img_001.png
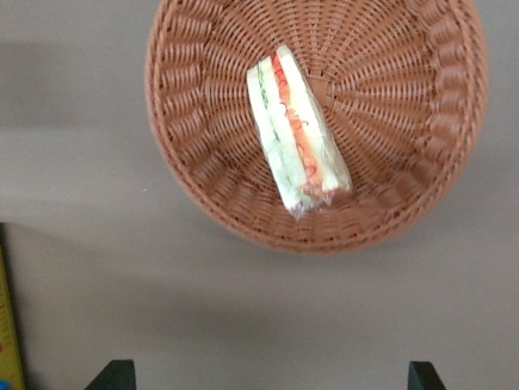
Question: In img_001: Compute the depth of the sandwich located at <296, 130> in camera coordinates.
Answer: 0.377 m

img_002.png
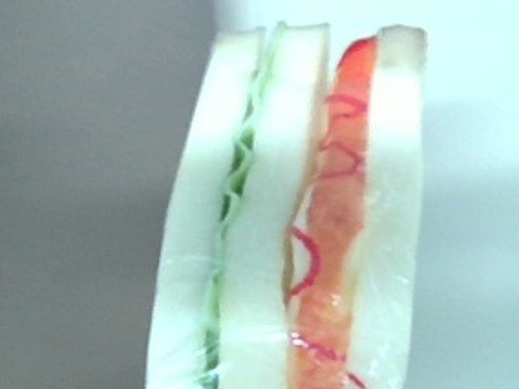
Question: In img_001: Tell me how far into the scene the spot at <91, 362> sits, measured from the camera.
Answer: 0.588 m

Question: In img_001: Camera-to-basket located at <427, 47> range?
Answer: 0.414 m

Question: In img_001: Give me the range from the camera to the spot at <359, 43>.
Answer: 0.419 m

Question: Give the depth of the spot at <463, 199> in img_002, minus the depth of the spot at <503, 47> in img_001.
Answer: -0.123 m

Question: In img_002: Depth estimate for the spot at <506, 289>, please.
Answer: 0.288 m

